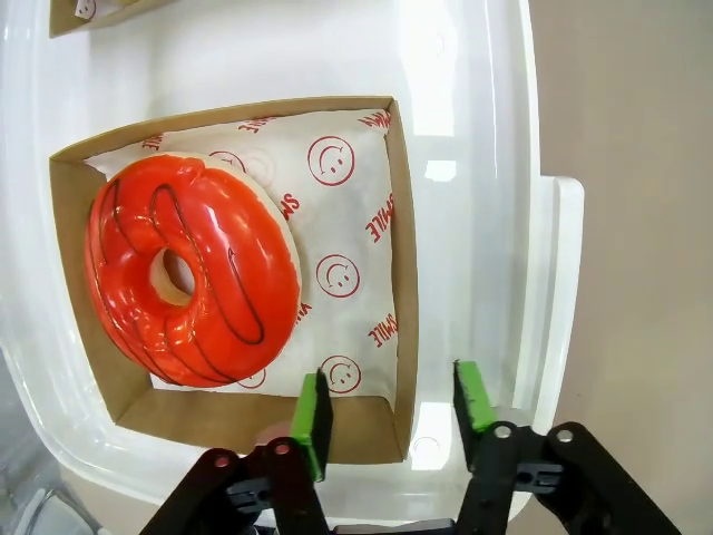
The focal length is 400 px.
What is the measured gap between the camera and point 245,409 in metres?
0.17

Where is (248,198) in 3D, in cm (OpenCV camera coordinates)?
(-3.4, -2.4, 12.8)

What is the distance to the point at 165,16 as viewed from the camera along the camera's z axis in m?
0.14

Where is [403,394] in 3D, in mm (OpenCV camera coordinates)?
(20, 48, 154)

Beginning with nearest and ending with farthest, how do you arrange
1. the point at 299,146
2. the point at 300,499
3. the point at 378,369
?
1. the point at 300,499
2. the point at 299,146
3. the point at 378,369

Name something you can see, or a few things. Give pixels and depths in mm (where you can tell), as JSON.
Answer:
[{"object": "cardboard box", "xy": [224, 418], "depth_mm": 169}, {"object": "red donut", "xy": [191, 284]}]

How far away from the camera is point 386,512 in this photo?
0.587 ft

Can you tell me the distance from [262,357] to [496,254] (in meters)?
0.09

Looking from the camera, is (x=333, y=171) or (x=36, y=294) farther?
(x=36, y=294)

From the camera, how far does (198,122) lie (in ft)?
0.44

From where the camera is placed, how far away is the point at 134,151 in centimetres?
14.5

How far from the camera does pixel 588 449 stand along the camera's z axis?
86 millimetres

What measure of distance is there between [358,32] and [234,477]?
15.0 cm

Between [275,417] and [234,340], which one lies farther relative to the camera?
[275,417]

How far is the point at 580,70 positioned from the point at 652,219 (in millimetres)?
70

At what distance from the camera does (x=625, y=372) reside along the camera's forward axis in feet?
0.53

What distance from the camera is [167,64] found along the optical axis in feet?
0.47

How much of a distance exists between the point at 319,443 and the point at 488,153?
0.11 meters
